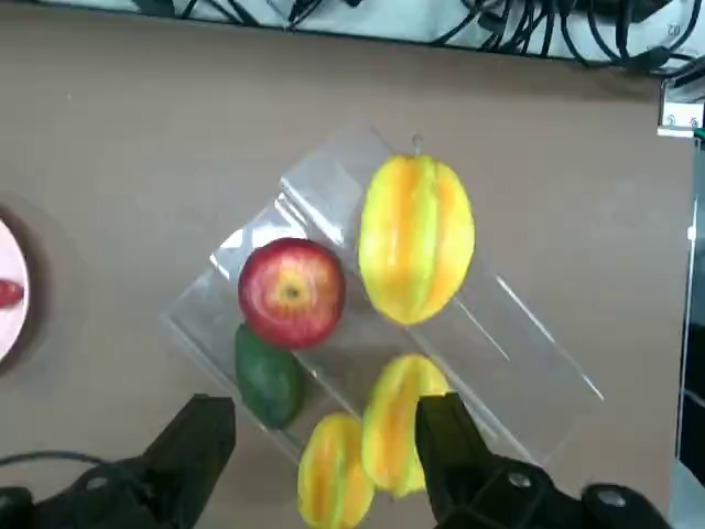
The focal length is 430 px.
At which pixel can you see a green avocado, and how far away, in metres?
[268, 375], 0.356 metres

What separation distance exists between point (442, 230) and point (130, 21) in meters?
0.387

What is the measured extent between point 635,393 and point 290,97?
51.3cm

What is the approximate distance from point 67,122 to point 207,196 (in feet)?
0.487

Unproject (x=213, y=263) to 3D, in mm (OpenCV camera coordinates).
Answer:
(-144, -5, 429)

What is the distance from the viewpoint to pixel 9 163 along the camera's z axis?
40.4cm

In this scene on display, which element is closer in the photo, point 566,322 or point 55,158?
point 55,158

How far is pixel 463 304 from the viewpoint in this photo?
464 millimetres

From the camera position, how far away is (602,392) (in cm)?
48.9

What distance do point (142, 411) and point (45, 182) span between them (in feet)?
0.799

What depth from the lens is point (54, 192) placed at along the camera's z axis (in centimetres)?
40.9

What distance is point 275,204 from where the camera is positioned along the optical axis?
436mm

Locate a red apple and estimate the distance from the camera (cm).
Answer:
(292, 293), 28.1 cm

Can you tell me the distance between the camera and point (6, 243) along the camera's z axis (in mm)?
392

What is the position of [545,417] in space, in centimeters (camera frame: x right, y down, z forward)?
(21.6, 16.8, 48.1)

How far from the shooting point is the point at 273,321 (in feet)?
0.915

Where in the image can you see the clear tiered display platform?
(529, 364)

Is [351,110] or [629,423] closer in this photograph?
[351,110]

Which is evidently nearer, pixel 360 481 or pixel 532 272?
pixel 360 481

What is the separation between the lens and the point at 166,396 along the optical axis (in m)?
0.428
